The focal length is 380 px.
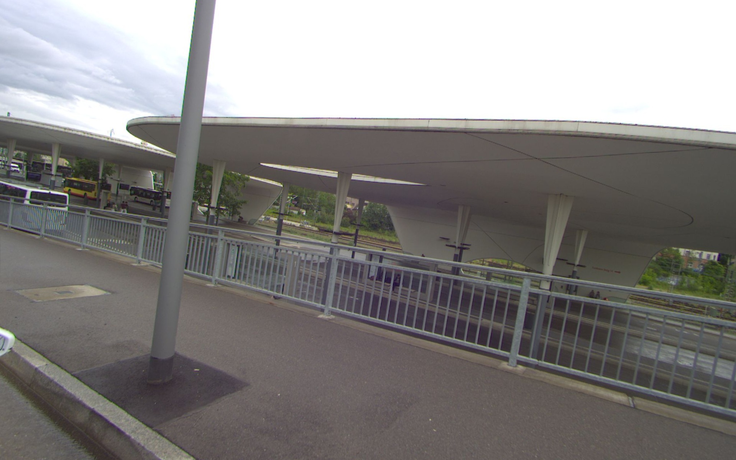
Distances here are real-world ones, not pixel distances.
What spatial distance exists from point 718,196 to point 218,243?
468 inches

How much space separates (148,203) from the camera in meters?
73.8

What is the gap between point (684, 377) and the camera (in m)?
17.9

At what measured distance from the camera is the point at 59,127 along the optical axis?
29189mm

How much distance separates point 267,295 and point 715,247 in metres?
29.3

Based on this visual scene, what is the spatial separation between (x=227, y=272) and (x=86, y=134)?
31677 millimetres

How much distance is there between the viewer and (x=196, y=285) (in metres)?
20.2

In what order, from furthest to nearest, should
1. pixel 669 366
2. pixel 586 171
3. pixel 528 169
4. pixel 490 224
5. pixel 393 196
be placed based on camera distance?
pixel 490 224, pixel 393 196, pixel 669 366, pixel 528 169, pixel 586 171

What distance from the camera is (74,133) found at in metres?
29.2

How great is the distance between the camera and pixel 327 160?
49.1 ft

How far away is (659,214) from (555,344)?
916cm

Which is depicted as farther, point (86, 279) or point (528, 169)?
point (528, 169)

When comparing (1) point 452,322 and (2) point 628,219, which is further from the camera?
(1) point 452,322

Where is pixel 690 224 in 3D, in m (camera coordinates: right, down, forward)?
(12.79, -0.60, 15.09)

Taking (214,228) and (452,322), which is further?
(452,322)

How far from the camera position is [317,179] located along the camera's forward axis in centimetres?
2917

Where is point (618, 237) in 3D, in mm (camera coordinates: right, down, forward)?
(20868, -229, 31665)

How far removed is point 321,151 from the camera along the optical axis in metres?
14.1

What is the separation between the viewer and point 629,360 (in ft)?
63.8

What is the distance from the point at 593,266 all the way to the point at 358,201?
25236 millimetres

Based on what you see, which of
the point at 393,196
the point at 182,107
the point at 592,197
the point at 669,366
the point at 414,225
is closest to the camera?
the point at 182,107

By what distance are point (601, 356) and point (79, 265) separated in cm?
2169

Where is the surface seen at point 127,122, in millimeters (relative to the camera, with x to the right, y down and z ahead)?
(-12490, -5840, 19508)
